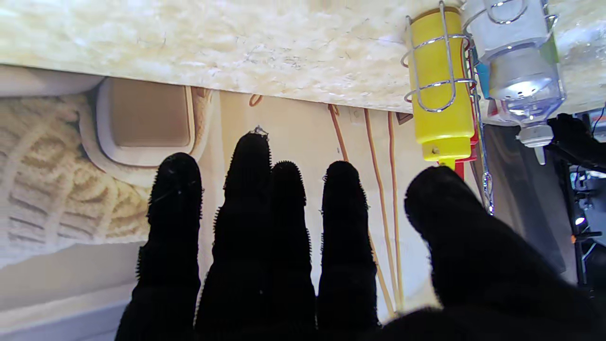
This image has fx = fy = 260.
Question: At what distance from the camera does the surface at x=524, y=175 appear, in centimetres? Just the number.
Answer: 78.7

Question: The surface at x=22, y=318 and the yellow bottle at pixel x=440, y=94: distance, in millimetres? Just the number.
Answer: 415

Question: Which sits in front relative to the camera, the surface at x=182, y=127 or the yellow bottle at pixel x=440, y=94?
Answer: yellow bottle at pixel x=440, y=94

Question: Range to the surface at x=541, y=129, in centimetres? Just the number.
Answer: 22.0

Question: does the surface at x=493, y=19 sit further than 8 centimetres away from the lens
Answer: Yes.

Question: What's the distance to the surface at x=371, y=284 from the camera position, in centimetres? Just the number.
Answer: 10.2

